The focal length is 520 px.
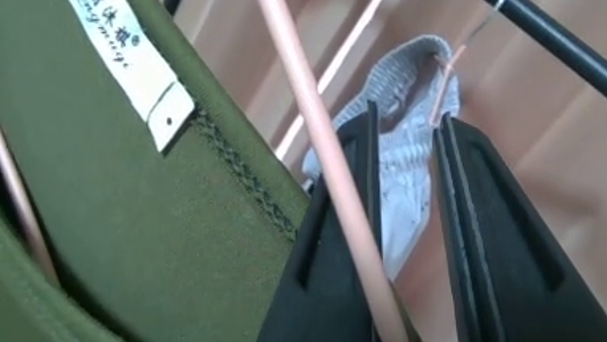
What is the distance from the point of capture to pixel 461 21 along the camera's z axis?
0.616 m

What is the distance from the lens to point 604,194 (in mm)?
613

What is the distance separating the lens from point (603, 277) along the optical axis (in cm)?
65.3

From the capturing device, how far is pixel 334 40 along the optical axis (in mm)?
690

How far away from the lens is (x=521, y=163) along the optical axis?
0.649 metres

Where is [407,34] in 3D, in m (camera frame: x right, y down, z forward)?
(0.129, -0.169, 0.627)

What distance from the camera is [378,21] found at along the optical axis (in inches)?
25.20

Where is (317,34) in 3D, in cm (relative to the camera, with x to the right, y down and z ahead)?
(2.0, -18.6, 70.6)

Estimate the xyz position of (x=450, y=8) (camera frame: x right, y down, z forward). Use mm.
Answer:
(180, -198, 611)

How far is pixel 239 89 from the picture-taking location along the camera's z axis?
2.684 feet

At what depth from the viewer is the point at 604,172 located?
604 millimetres

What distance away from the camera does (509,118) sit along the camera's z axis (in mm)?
635
